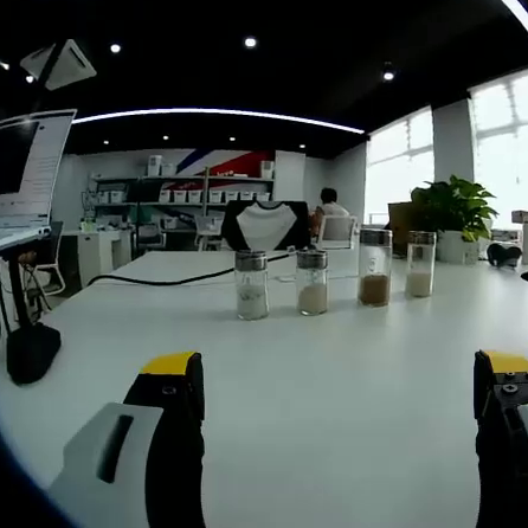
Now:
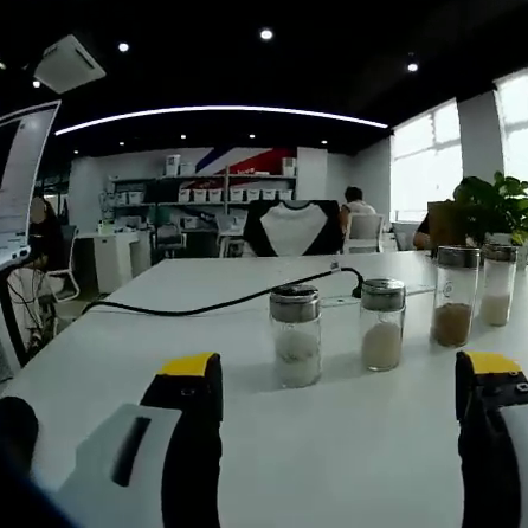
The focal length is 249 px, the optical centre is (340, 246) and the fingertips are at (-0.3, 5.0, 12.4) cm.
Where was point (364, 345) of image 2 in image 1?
[299, 298]
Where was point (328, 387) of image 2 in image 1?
[271, 321]
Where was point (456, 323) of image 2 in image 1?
[376, 289]
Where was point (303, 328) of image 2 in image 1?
[255, 277]
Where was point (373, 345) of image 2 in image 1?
[305, 296]
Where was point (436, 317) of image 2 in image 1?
[361, 284]
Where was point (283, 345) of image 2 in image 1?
[241, 289]
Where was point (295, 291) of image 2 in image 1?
[251, 252]
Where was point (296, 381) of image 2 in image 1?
[247, 315]
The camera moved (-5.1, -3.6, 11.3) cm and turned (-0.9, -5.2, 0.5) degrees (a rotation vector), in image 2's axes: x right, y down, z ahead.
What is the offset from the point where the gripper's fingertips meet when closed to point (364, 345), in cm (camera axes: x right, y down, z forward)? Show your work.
Same point in image 1: (299, 298)
Lens distortion: too large to triangulate
Depth by eye ~ 23.5 cm
Right of the camera ~ 2.3 cm
Down from the camera ~ 9.9 cm
Offset = (right, down, depth) - fingertips = (2.3, 9.9, 23.5) - (-0.3, 5.0, 12.4) = (2.6, 4.9, 11.1) cm
Between the fingers? no
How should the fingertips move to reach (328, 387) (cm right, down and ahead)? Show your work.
Same point in image 1: (271, 321)
Lens distortion: too large to triangulate
Depth by eye ~ 20.2 cm
Right of the camera ~ -1.1 cm
Down from the camera ~ 12.9 cm
Offset = (right, down, depth) - fingertips = (-1.1, 12.9, 20.2) - (-0.3, 5.0, 12.4) = (-0.8, 7.9, 7.8) cm
Between the fingers? no
